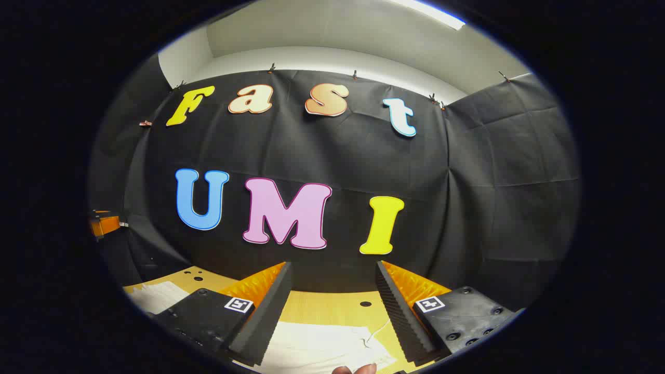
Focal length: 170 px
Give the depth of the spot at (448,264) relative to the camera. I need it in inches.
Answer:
Roughly 24.3 in
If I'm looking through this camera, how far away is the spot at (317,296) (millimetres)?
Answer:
Roughly 646 mm
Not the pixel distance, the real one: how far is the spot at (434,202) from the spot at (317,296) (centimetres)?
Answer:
Roughly 78.2 cm
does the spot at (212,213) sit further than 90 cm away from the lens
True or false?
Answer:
False
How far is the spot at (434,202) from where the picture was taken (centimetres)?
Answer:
Roughly 73.3 cm
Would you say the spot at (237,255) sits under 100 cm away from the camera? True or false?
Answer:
True
